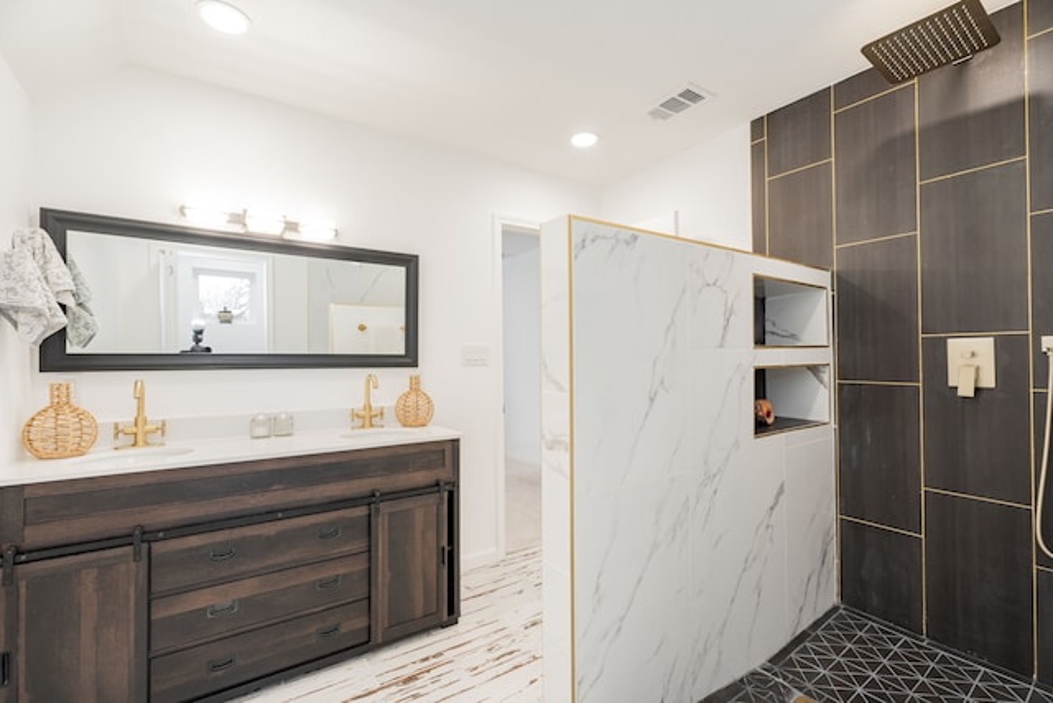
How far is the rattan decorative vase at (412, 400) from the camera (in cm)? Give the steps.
Edges: (414, 373), (414, 428)
True size: about 30.9 cm
Apparent size = 428 - 373 = 55 px
Focal length: about 480 px
Depth = focal length * true size / apparent size = 480 * 30.9 / 55 = 269.7 cm
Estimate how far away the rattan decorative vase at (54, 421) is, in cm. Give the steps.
Edges: (58, 382), (58, 459)
True size: about 29.4 cm
Apparent size = 459 - 382 = 77 px
Depth = focal length * true size / apparent size = 480 * 29.4 / 77 = 183.3 cm
